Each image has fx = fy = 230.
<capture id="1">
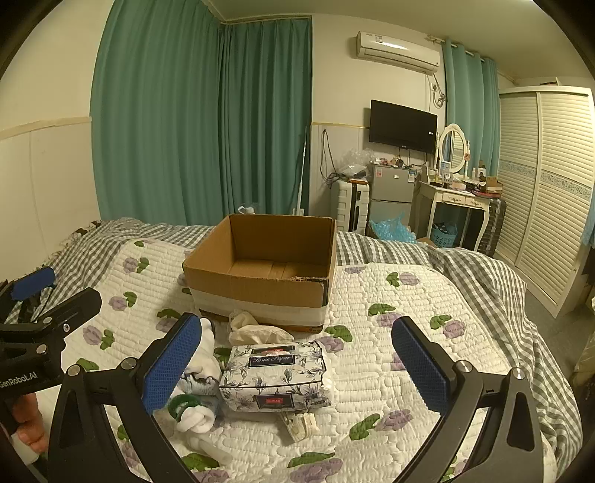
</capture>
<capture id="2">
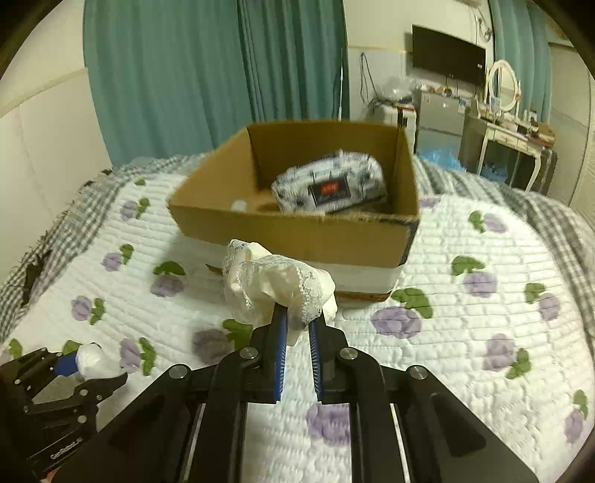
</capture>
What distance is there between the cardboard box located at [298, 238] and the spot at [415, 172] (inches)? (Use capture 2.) 4.4 inches
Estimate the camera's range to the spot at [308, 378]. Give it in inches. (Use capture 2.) 6.7 inches
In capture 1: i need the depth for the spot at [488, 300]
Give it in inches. 12.2 inches
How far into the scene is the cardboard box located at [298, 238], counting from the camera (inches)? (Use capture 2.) 6.5 inches
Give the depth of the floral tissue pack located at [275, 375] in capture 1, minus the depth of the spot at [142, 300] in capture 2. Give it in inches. -1.4 inches
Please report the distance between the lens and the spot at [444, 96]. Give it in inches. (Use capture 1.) 65.1 inches
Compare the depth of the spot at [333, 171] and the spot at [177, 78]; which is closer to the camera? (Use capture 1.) the spot at [177, 78]
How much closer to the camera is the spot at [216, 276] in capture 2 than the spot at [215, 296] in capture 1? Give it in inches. 1.9 inches
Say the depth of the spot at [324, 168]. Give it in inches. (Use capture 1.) 83.9 inches
